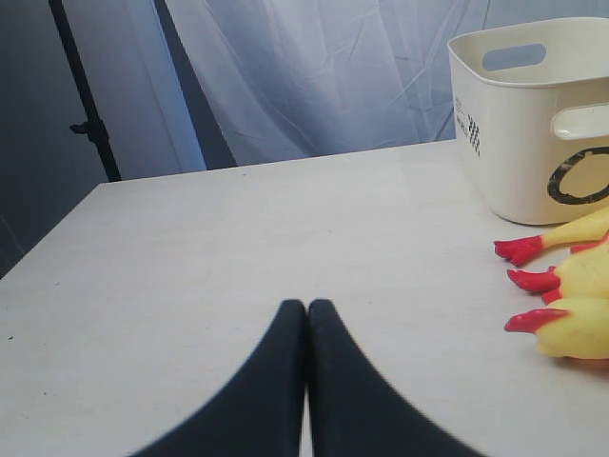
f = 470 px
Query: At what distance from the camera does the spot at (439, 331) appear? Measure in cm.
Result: ~36.4 cm.
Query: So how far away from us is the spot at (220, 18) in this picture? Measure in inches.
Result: ~32.8 in.
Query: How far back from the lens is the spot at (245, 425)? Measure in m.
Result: ~0.066 m.
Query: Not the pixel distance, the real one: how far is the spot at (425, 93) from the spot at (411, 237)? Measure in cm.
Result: ~39.7 cm.
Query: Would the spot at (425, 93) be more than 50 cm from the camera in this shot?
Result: Yes.
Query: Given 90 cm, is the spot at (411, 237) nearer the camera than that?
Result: Yes.
